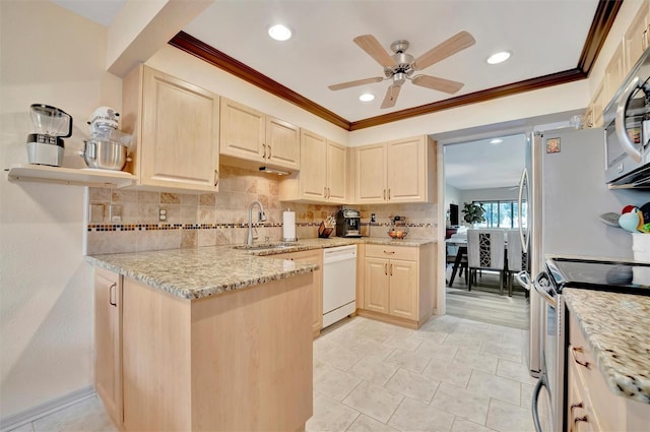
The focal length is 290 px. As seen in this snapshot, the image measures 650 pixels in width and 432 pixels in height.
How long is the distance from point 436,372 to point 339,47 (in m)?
2.55

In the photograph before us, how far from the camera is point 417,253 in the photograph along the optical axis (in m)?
2.99

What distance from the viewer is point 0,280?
1.55 meters

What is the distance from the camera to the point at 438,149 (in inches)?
140

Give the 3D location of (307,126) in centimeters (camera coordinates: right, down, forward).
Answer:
(-20, -101, 322)

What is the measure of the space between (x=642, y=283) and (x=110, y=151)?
2523mm

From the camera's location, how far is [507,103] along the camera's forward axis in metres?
2.82

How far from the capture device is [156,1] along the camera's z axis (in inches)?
56.2

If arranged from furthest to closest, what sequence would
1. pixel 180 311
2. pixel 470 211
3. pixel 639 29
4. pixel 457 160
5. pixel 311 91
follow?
pixel 470 211 → pixel 457 160 → pixel 311 91 → pixel 639 29 → pixel 180 311

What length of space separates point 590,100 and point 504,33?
44.6 inches

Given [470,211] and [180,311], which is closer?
[180,311]

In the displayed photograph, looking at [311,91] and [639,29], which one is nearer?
[639,29]

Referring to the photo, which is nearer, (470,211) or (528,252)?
(528,252)

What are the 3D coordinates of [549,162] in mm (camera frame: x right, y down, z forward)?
(1580, -378, 2008)

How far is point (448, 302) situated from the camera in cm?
400

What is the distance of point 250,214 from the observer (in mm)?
2689

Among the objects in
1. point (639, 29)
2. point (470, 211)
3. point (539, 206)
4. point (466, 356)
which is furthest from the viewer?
point (470, 211)

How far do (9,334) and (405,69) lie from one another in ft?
9.67

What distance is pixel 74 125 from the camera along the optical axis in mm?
1785

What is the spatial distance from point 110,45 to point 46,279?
1.52 metres

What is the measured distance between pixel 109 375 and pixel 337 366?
1477 mm

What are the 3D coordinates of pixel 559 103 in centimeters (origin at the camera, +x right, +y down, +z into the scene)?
(211, -101, 257)

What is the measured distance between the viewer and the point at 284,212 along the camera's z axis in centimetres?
304
